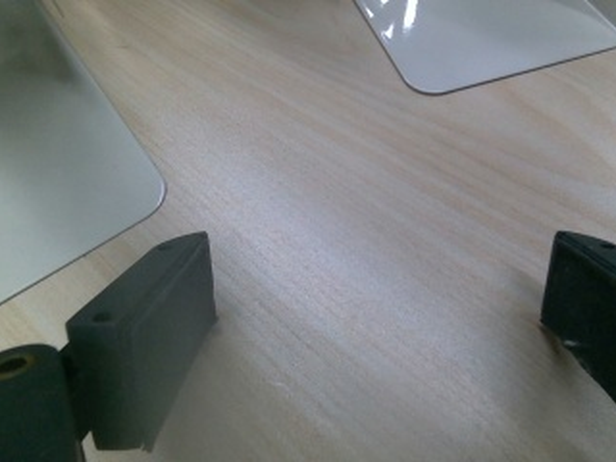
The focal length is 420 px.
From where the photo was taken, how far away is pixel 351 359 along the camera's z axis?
0.10 meters

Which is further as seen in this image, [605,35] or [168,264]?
[605,35]

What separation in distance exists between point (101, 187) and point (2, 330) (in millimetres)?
44

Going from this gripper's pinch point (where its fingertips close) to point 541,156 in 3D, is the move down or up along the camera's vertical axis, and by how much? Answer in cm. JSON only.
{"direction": "up", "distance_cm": 2.9}

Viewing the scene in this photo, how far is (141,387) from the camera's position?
64 millimetres

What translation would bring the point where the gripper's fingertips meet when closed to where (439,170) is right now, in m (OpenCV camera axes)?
(0.021, -0.024, 0.010)

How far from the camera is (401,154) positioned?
12.5cm

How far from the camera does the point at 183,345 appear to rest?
0.261 feet

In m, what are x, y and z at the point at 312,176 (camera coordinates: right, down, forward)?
(0.002, -0.016, 0.123)

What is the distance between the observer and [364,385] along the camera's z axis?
9.4cm

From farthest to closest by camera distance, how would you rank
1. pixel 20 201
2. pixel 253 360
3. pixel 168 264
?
pixel 20 201 > pixel 253 360 > pixel 168 264

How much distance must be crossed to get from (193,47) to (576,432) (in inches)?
6.43

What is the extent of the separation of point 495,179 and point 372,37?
0.236 feet

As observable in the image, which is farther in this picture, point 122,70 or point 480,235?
point 122,70

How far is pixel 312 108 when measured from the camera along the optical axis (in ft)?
0.45

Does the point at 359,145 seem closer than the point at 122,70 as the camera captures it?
Yes

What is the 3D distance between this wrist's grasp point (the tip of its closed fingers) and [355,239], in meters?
0.007

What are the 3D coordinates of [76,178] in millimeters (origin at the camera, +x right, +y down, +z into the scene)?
(-68, -16, 129)

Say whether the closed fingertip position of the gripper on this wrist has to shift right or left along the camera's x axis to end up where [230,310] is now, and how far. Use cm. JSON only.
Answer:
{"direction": "left", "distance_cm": 3.7}

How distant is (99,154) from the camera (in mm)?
133

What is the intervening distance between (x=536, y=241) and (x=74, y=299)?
0.398 feet

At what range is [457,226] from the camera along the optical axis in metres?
0.11

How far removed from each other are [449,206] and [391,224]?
0.69 inches

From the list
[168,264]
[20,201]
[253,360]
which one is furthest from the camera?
[20,201]

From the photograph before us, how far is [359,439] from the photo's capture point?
0.09m

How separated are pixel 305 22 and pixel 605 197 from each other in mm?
119

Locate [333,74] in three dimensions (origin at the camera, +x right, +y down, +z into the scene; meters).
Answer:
(0.009, -0.054, 0.143)
